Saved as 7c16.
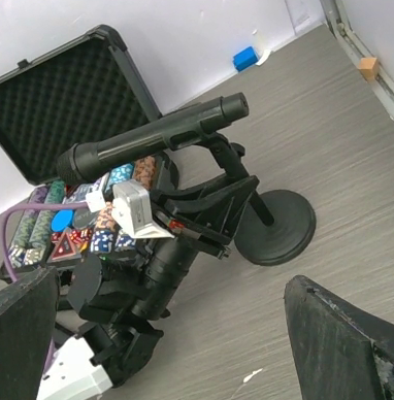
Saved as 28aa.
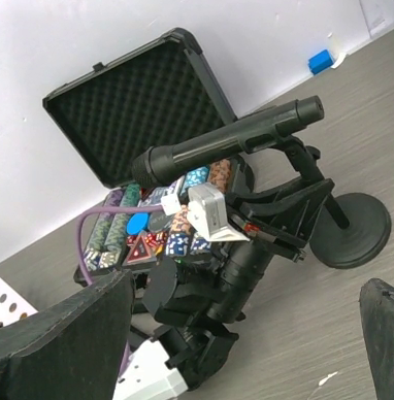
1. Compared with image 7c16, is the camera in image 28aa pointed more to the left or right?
left
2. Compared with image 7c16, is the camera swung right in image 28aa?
no
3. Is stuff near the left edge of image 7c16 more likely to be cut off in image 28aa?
no
